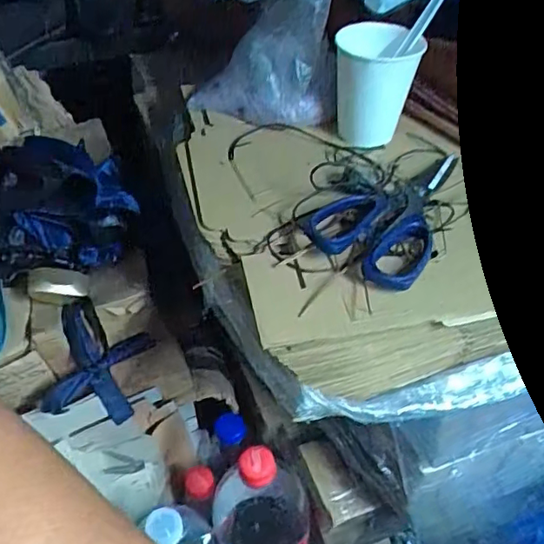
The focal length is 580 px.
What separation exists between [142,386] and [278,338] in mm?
266

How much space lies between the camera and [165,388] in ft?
1.982

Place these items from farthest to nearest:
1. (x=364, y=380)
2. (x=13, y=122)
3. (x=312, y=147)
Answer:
1. (x=312, y=147)
2. (x=13, y=122)
3. (x=364, y=380)

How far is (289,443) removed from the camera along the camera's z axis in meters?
0.601

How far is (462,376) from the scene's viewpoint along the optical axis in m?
0.399

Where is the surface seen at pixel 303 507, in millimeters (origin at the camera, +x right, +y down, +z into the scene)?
(30, 223, 549)

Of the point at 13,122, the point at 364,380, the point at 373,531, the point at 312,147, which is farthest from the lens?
the point at 373,531

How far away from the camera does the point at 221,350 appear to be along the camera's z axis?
0.628 meters

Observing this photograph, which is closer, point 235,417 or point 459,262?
point 459,262

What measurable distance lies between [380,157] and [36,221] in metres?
0.306

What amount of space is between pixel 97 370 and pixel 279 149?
0.255 metres

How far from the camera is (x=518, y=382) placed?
0.394 meters

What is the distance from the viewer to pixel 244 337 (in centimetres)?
39.7

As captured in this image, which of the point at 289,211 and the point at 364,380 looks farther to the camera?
the point at 289,211

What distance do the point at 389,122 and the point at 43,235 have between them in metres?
0.324

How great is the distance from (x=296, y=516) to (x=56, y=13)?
2.191 ft

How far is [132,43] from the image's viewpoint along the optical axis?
0.739 m

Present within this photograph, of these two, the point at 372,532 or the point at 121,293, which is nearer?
the point at 121,293

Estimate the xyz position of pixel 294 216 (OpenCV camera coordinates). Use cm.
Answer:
(1.7, -4.2, 44.2)

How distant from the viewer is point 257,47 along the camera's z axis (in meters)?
0.521

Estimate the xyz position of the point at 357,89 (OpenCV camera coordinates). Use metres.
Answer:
(0.072, -0.153, 0.488)

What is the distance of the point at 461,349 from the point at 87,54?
0.616m

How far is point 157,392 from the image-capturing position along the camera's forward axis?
1.966 ft
